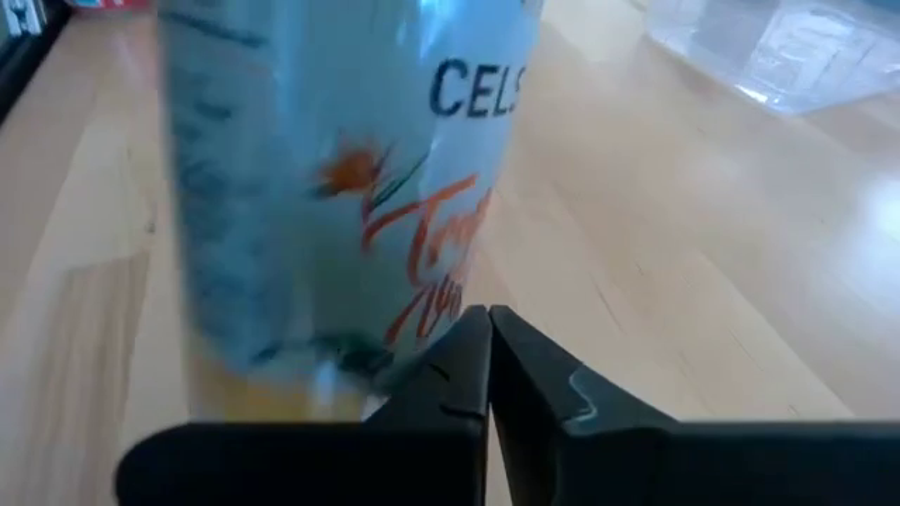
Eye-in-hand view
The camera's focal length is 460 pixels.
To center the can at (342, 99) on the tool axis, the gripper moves 1.0 in to the left and 2.1 in up.
